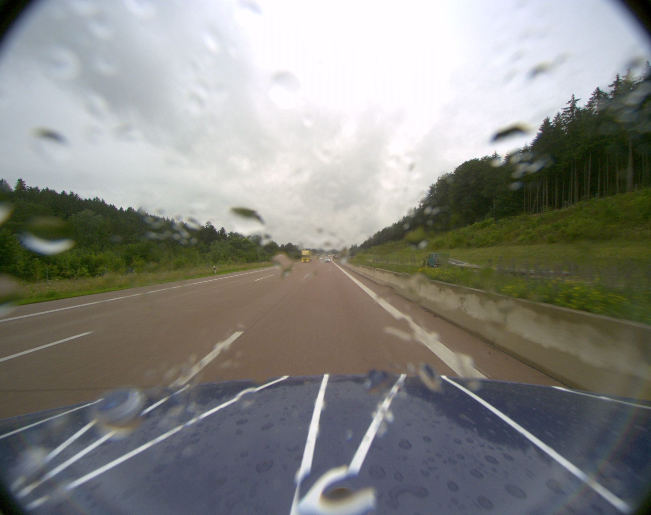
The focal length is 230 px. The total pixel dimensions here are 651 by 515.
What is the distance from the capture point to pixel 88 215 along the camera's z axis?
74.1m

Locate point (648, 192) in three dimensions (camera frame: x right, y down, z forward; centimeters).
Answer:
(4296, -893, 3055)

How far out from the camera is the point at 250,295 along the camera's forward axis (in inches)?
424

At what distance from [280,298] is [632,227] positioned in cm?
4053

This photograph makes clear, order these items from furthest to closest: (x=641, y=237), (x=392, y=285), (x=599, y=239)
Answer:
(x=599, y=239)
(x=641, y=237)
(x=392, y=285)

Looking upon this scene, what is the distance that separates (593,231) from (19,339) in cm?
4586

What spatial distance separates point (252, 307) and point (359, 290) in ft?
17.0

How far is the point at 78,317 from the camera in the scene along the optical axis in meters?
7.26

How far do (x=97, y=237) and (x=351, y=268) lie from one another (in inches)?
3613

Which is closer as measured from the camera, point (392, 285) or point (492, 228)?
point (392, 285)

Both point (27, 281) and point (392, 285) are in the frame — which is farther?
point (27, 281)

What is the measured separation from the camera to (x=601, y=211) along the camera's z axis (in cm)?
3123

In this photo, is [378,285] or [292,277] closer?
[378,285]

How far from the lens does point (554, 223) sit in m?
38.9

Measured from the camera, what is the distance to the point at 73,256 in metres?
27.0

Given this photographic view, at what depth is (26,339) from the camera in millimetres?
5278

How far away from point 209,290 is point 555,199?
8244cm

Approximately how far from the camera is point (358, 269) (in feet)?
72.1

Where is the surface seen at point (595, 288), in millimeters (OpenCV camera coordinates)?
(4248, 445, 3608)

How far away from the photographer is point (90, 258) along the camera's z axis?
2776cm

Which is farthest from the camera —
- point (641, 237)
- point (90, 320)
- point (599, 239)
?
point (599, 239)

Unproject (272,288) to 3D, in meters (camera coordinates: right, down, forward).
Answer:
(-3.05, 1.61, 12.95)

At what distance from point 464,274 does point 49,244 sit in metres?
39.5
